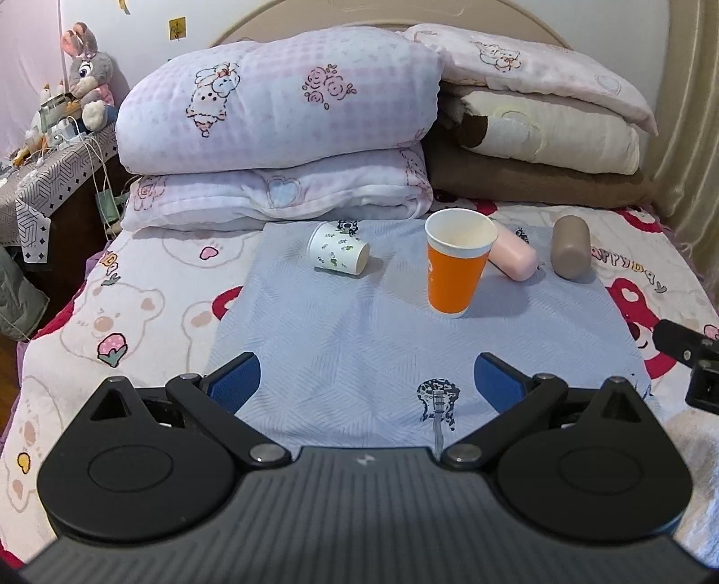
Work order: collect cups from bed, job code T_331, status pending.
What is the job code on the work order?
The job code is T_331.
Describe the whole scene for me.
A gripper reaches over a bed where several cups sit on a pale blue cloth, some upright and some on their sides. Folded bedding and pillows are piled against the headboard. A cluttered side table with a plush toy stands on the left, and a curtain hangs on the right.
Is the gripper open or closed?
The gripper is open, with a wide gap between its two jaws.
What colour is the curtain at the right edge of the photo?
The curtain is beige.
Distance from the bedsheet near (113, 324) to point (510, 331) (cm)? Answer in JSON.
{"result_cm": 63.1}
